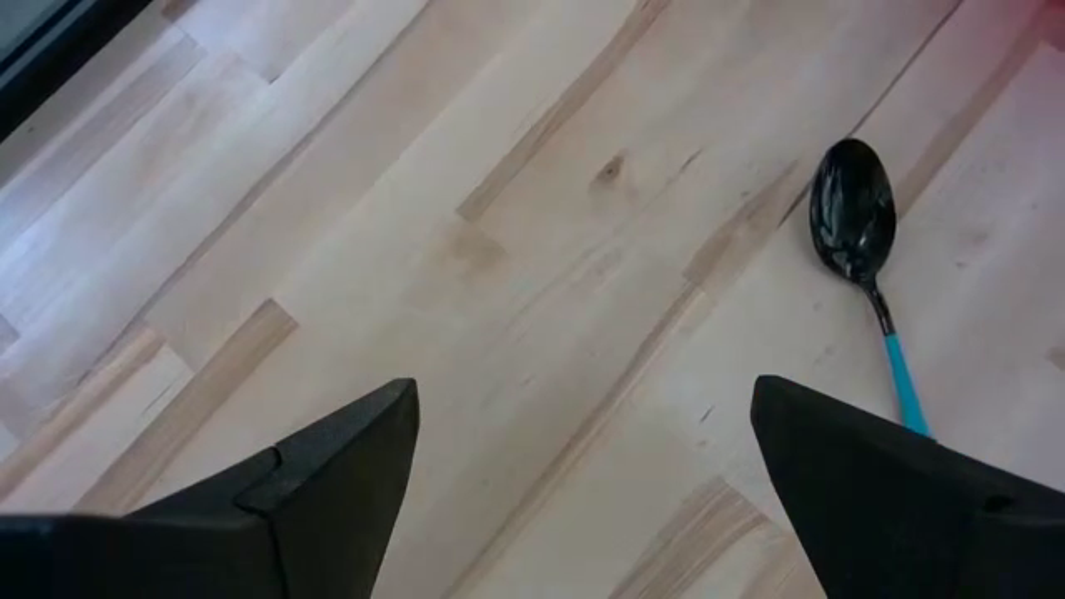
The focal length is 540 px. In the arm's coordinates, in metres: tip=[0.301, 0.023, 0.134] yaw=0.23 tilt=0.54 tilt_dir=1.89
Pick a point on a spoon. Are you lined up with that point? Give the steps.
Spoon: at (852, 200)
Going straight down, the gripper lands at: (576, 406)
Error right in the picture ≈ 0.131 m
Error up in the picture ≈ 0.095 m
Picture right, in the arm's axes = (cos(yaw), sin(yaw)) = (cos(0.23), sin(0.23)) = (0.974, 0.228)
Picture up, in the arm's axes = (-sin(yaw), cos(yaw)) = (-0.228, 0.974)
Move = error right × picture right + error up × picture up = 0.131 × (0.974, 0.228) + 0.095 × (-0.228, 0.974) = (0.106, 0.122) m
Goal = tip + move = (0.301, 0.023) + (0.106, 0.122) = (0.407, 0.145) m
Length of the move = √(0.106² + 0.122²) = 0.162 m
Lined up (within 0.02 m)? 0.162 ≥ 0.02, so no
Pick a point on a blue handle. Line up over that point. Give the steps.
Blue handle: at (911, 406)
Going straight down, the gripper lands at: (576, 406)
Error right in the picture ≈ 0.154 m
Error up in the picture ≈ -0.001 m
Picture right, in the arm's axes = (cos(yaw), sin(yaw)) = (cos(0.23), sin(0.23)) = (0.974, 0.228)
Picture up, in the arm's axes = (-sin(yaw), cos(yaw)) = (-0.228, 0.974)
Move = error right × picture right + error up × picture up = 0.154 × (0.974, 0.228) + (-0.001) × (-0.228, 0.974) = (0.150, 0.034) m
Goal = tip + move = (0.301, 0.023) + (0.150, 0.034) = (0.451, 0.057) m
Length of the move = √(0.150² + 0.034²) = 0.154 m
Lined up before the move (within 0.02 m)? 0.154 ≥ 0.02, so no
